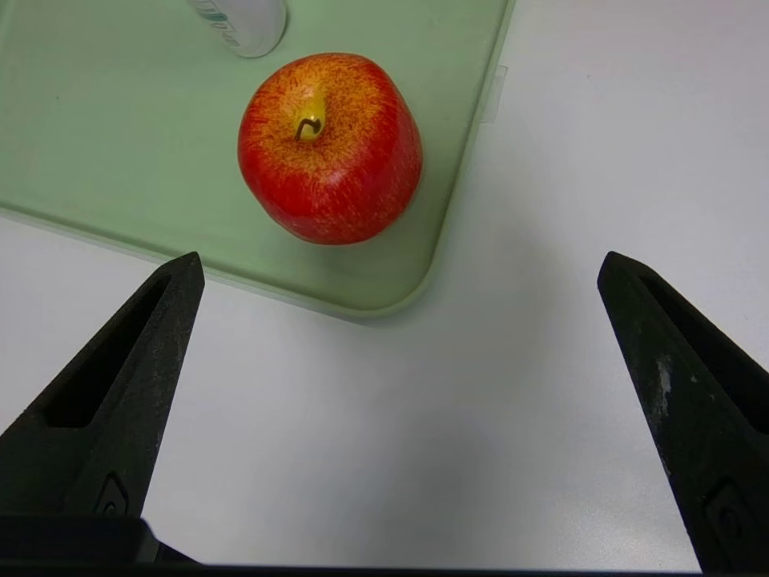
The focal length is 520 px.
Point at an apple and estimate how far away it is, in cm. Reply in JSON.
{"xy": [330, 139], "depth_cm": 20.0}
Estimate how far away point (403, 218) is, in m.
0.258
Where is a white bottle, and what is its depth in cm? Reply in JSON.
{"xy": [251, 33], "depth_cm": 28.6}
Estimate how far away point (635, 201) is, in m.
0.227
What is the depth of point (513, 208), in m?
0.244
